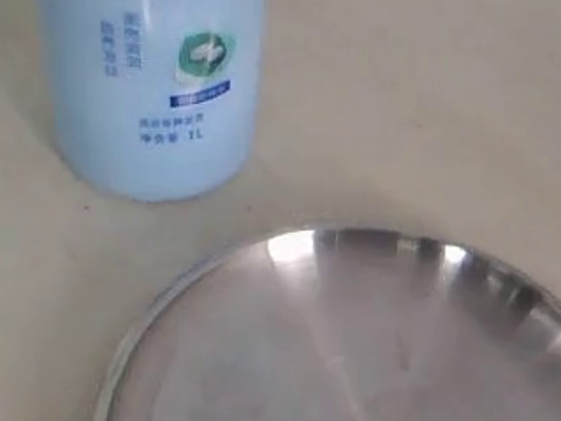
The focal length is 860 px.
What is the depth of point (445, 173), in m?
0.413
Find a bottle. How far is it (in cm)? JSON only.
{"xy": [150, 0], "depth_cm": 29.0}
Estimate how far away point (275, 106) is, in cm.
42.5
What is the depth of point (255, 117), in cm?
41.9
